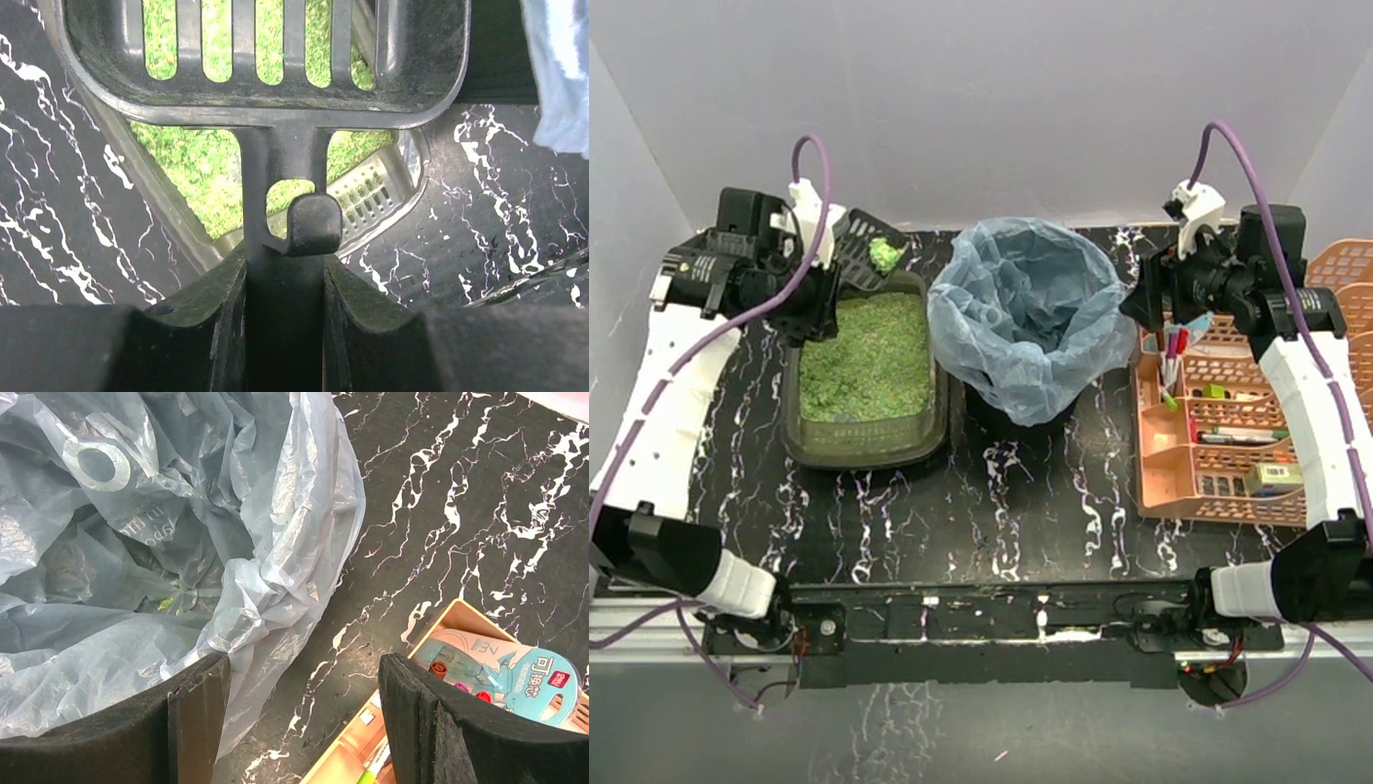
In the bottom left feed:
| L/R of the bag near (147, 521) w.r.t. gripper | Left |
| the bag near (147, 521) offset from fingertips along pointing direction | 0.17 m |
